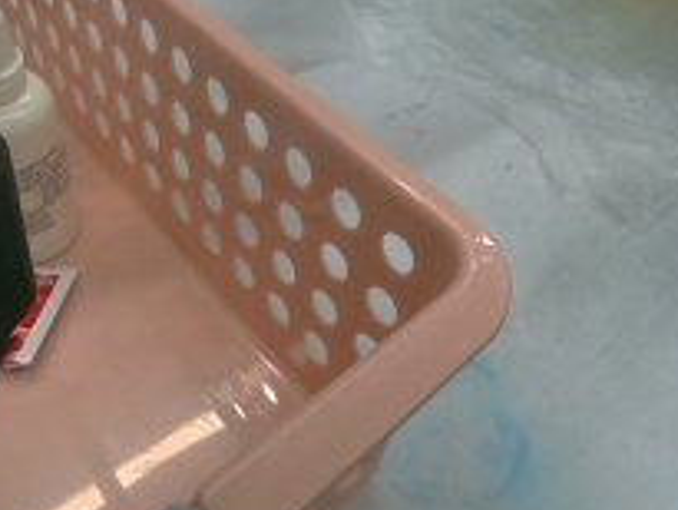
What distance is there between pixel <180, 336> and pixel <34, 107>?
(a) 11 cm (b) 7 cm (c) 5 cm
b
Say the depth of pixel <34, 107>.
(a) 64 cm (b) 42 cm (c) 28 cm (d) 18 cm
d
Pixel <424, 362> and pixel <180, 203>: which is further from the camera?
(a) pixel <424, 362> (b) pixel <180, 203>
b
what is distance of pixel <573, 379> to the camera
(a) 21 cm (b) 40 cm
a
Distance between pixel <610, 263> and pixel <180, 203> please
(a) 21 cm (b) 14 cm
b
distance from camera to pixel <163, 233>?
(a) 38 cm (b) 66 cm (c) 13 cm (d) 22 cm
d
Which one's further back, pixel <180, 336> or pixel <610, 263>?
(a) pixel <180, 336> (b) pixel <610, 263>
b
